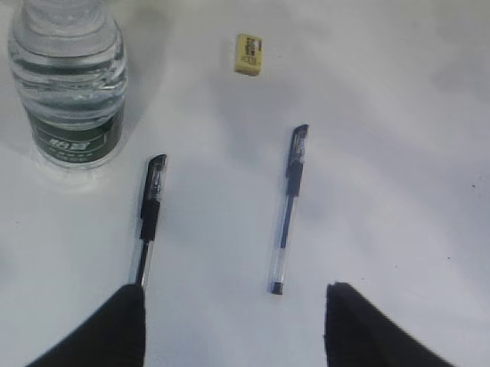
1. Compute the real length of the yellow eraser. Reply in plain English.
I'd say 0.035 meters.
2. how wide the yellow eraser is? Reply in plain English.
My estimate is 0.022 meters.
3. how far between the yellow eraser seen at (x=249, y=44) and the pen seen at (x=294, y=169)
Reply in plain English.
Roughly 0.118 meters.
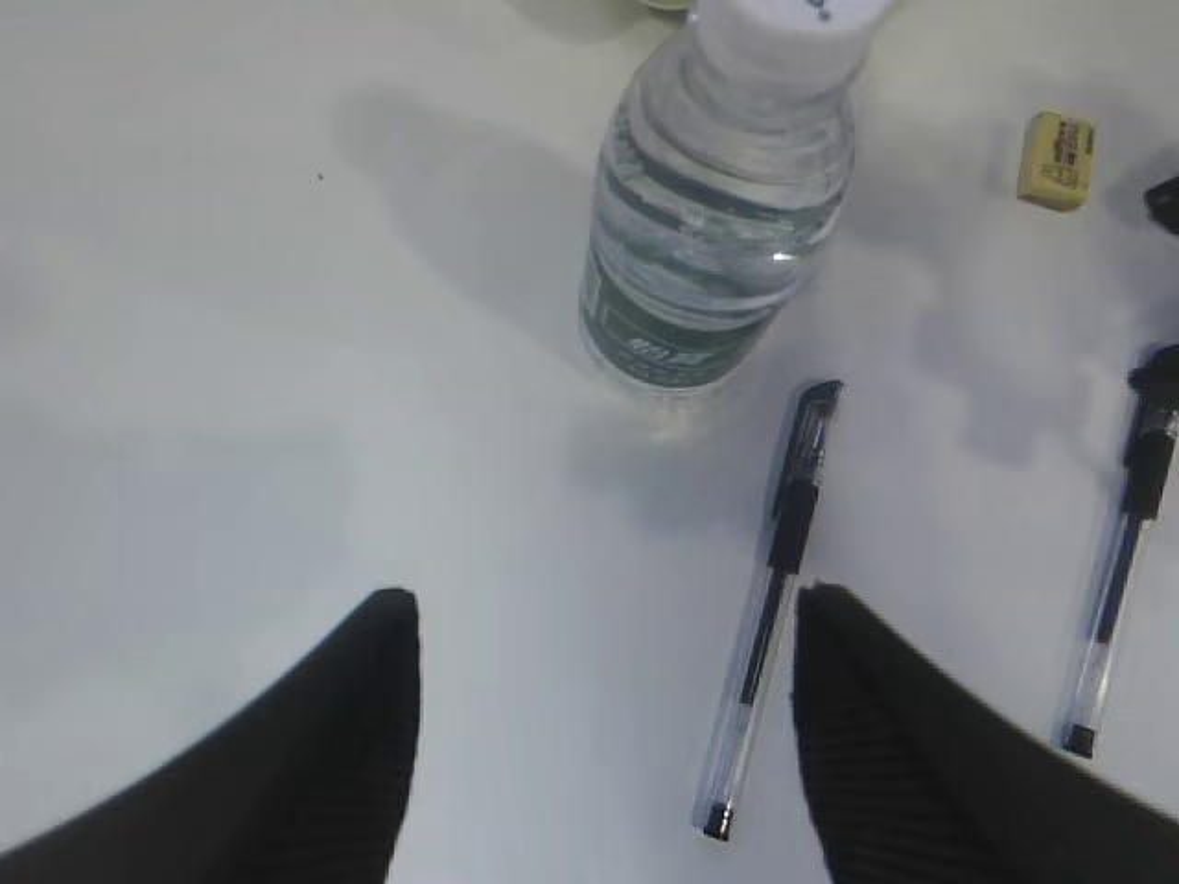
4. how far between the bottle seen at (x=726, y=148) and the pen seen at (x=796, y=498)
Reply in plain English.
Roughly 0.154 meters.
